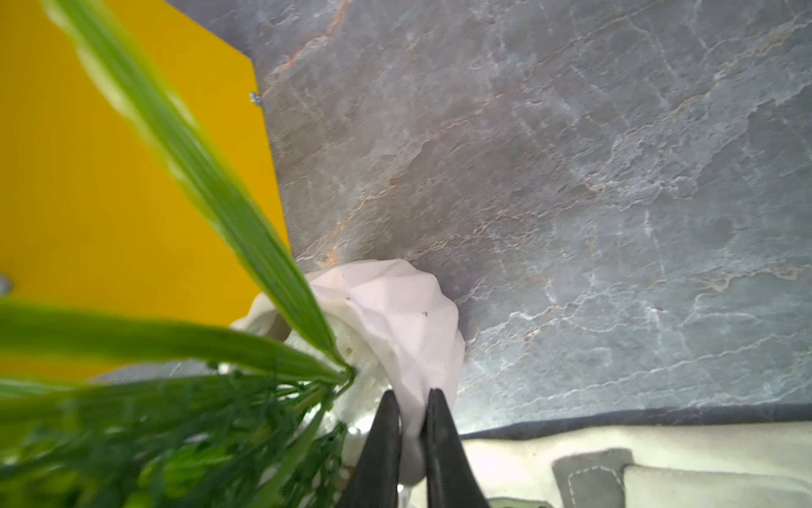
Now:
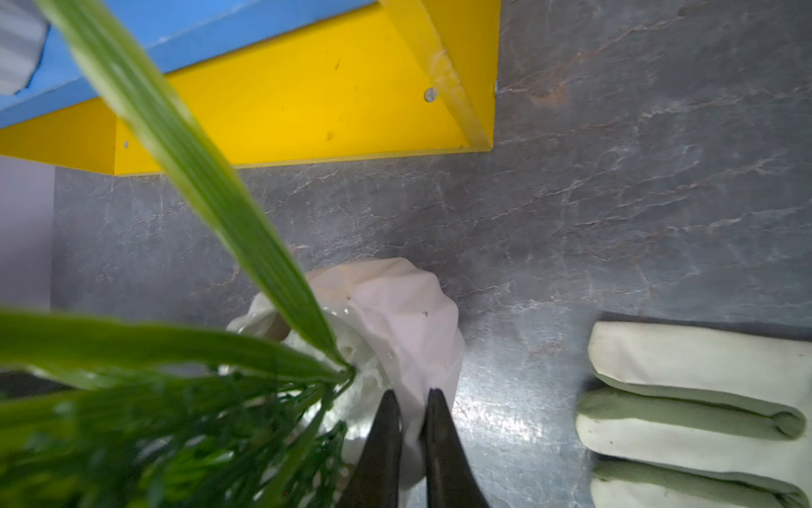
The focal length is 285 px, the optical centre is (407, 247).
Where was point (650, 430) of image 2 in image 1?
out of view
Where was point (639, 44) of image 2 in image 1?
[373, 211]
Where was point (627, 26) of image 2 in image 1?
[362, 199]
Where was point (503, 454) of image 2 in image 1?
out of view
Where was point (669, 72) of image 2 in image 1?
[397, 231]
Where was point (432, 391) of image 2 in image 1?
on the gripper
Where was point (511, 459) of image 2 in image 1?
out of view
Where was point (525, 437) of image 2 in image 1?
out of view
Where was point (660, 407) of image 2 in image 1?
out of view
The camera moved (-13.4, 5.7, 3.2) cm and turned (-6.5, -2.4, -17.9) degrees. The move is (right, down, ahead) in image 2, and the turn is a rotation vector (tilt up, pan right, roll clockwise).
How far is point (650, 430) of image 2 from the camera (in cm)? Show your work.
In image 1: out of view, so can't triangulate
Estimated depth: about 14.6 cm
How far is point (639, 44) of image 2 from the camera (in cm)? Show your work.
In image 1: (373, 211)
Lens distortion: small, but non-square pixels can throw off triangulation
Estimated depth: about 15.9 cm
